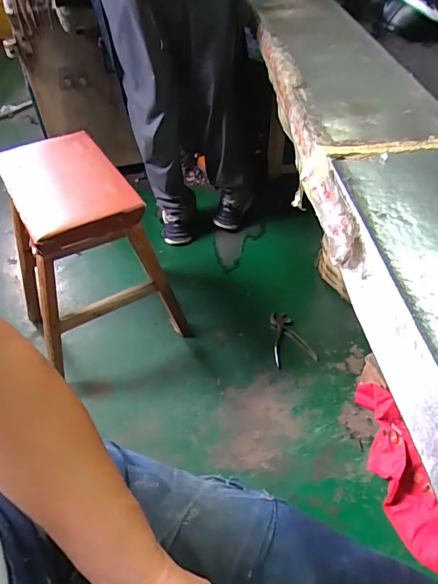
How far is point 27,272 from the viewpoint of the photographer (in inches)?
44.25

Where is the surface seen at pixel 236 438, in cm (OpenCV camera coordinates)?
(4.1, 34.6, 99.5)

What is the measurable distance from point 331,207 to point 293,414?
64.2cm

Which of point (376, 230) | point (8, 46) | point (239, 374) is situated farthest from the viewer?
point (8, 46)

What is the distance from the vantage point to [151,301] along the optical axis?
1211mm

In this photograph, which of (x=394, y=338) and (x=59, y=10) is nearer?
(x=394, y=338)

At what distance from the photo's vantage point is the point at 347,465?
944 millimetres

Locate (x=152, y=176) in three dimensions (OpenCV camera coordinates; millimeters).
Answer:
(-213, -368, 1339)

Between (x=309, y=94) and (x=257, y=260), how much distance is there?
0.696 metres

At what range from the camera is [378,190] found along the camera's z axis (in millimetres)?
526

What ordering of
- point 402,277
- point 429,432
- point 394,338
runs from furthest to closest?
point 402,277, point 394,338, point 429,432

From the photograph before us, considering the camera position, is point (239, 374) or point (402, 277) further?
point (239, 374)

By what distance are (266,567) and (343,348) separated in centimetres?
81.2

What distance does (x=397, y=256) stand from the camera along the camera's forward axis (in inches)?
17.75

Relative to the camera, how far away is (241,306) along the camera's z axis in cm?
127.0

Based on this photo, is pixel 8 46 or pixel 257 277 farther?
pixel 8 46

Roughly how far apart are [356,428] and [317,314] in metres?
0.345

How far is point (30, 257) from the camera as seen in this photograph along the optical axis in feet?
3.577

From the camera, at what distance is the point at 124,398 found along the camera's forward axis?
1047mm

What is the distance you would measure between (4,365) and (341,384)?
2.977 ft

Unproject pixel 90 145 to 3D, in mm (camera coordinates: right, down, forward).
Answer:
(-318, -361, 1037)

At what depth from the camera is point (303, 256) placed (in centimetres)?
137.8

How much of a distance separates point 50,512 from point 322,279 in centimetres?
109.5
